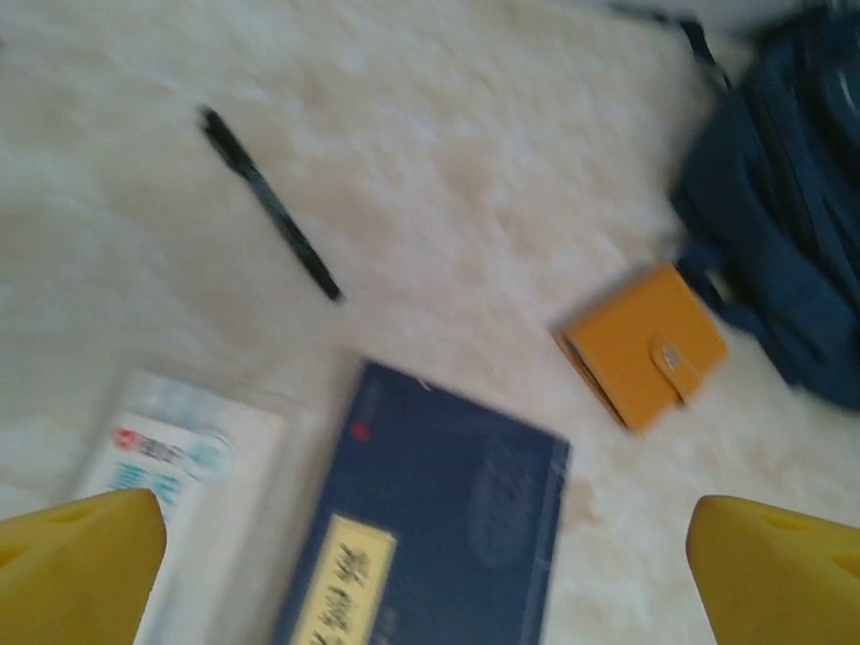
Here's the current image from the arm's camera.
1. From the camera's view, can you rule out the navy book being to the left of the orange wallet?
no
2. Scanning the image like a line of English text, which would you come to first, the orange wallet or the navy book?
the navy book
